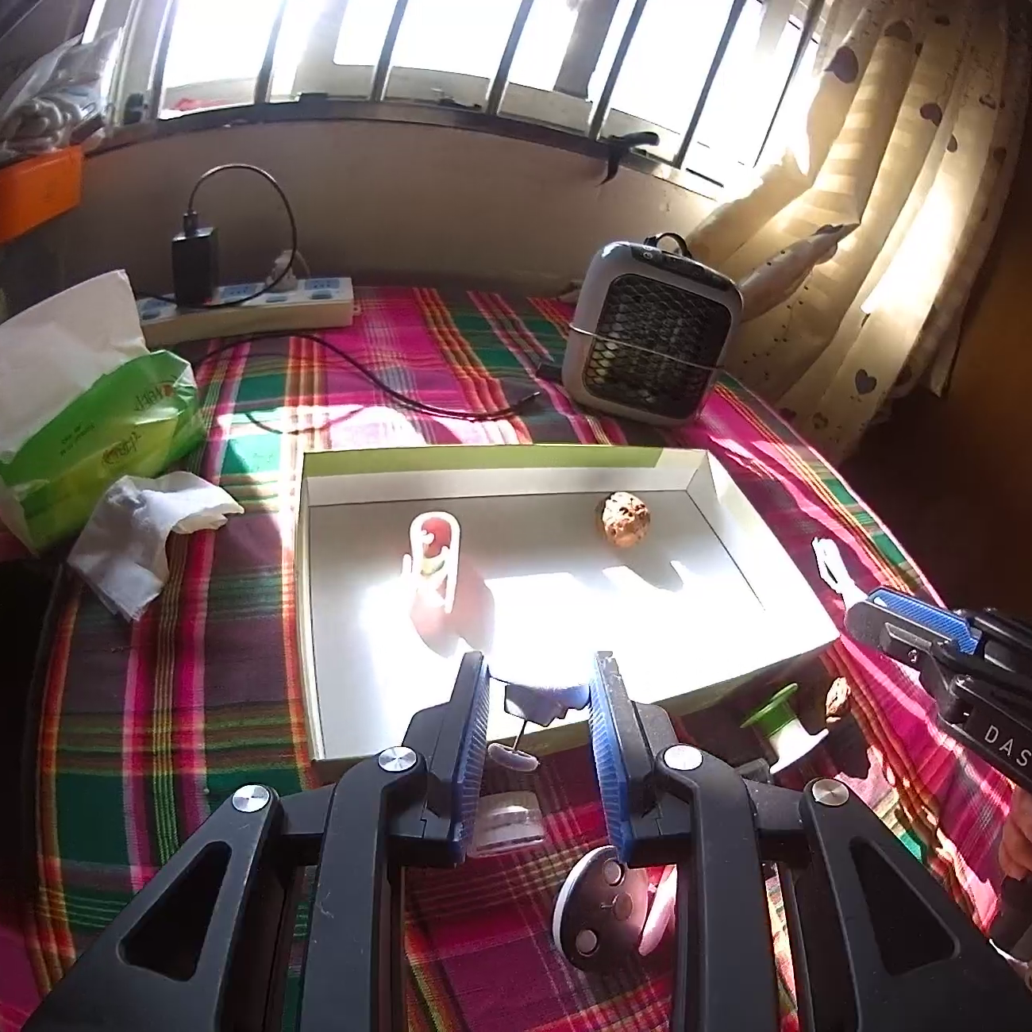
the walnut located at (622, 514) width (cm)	2.7
